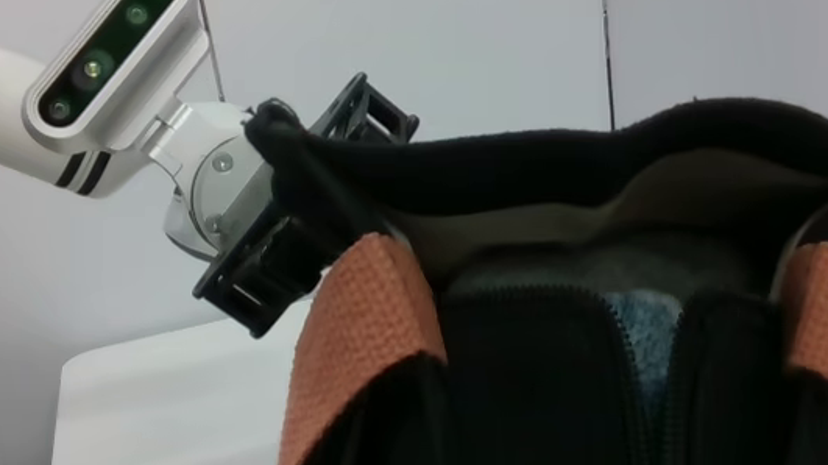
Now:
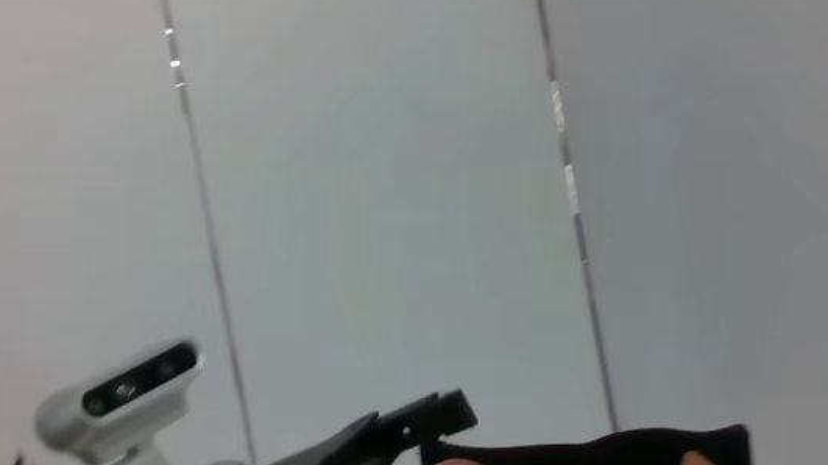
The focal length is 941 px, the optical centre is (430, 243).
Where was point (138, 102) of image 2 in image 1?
out of view
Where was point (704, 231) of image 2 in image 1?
out of view
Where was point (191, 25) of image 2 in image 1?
out of view
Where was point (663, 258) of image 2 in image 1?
[686, 14]
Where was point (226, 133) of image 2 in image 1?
out of view
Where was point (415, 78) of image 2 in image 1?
out of view
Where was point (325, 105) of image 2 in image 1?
out of view
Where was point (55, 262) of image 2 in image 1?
out of view
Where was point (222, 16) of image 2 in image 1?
out of view
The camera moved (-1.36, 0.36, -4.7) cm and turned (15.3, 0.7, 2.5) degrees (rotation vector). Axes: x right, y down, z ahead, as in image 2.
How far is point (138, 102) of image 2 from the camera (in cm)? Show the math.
In image 1: out of view, so can't triangulate
Depth ≈ 86.8 cm
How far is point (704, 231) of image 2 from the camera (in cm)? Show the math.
In image 1: out of view, so can't triangulate
Depth ≈ 88.6 cm
